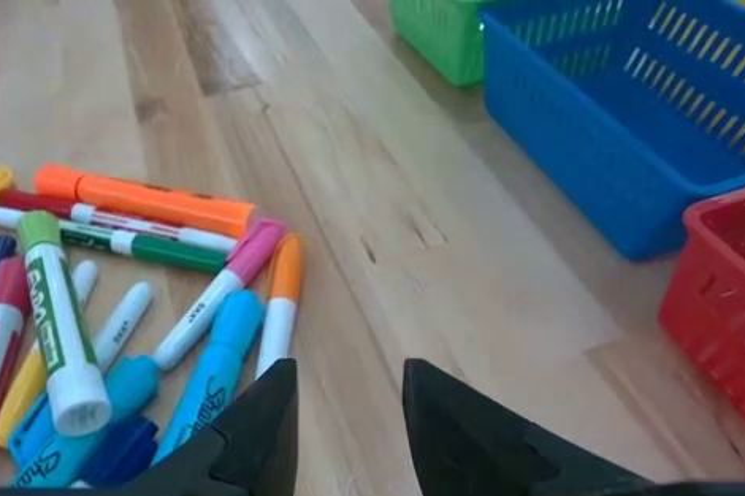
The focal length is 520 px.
<question>is the gripper right of the blue marker located at (210,390)
Yes or no?</question>
<answer>Yes</answer>
<question>Along the approach axis only, how far from the fingertips to the blue marker located at (210,390)? A rough figure will do. Reply in plain English.</question>
<answer>7 cm.</answer>
<question>Should the arm shift up or down, in the image from its camera, to be aimed at the blue marker located at (210,390)? Reply in plain English.</question>
<answer>That's a move down.</answer>
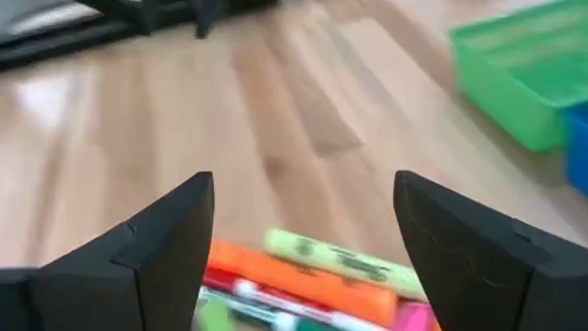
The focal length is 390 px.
<question>is the gripper right of the pink marker located at (415,313)
Yes or no?</question>
<answer>No</answer>
<question>Along the approach axis only, how far from the fingertips to the pink marker located at (415,313)? A rough figure will do. Reply in plain English.</question>
<answer>6 cm.</answer>
<question>Should the arm shift up or down, in the image from its camera, to be aimed at the pink marker located at (415,313)? Reply in plain English.</question>
<answer>That's a move down.</answer>
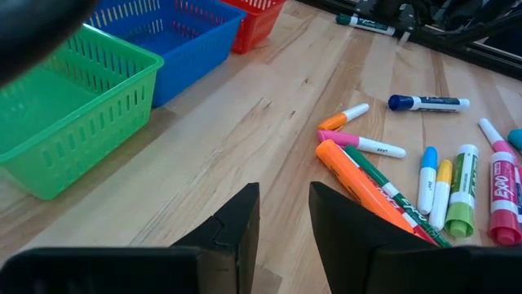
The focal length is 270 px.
<question>is the gripper right of the pink marker located at (345,139)
Yes or no?</question>
<answer>No</answer>
<question>Along the approach axis only, how far from the fingertips to the pink marker located at (345,139)? A rough figure will do. Reply in plain English.</question>
<answer>13 cm.</answer>
<question>Should the arm shift up or down, in the image from its camera, to be aimed at the green basket located at (82,129)? Reply in plain English.</question>
<answer>That's a move up.</answer>
